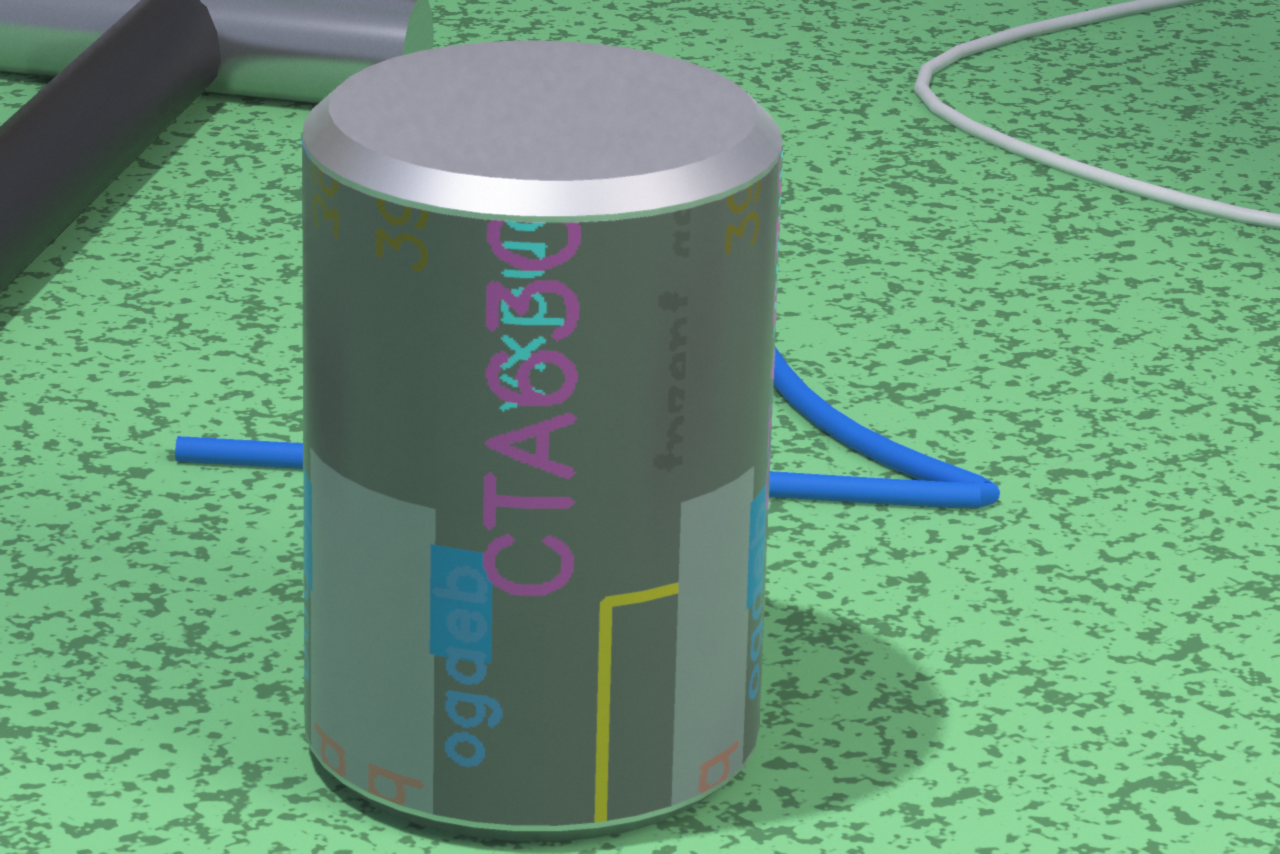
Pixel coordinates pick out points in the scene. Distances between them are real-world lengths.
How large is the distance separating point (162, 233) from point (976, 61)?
0.222 m

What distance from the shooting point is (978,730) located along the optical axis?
73.9cm

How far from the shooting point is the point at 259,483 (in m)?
0.824

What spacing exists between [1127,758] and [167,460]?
0.202m

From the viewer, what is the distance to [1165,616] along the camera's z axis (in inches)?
30.78

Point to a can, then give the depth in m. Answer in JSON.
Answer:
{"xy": [537, 434], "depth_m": 0.668}

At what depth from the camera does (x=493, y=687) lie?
26.98 inches

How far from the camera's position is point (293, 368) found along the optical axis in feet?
2.874

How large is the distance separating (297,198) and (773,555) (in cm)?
20.4

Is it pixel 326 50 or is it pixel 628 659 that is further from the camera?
pixel 326 50

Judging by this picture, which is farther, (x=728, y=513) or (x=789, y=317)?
(x=789, y=317)

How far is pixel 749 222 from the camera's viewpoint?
674 millimetres

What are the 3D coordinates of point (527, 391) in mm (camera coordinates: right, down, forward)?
(-17, -5, 665)

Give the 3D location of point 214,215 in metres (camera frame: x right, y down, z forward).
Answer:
(-0.091, -0.045, 0.953)

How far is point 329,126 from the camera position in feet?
2.226

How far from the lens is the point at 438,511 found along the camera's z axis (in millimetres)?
676

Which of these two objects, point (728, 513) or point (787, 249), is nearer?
point (728, 513)
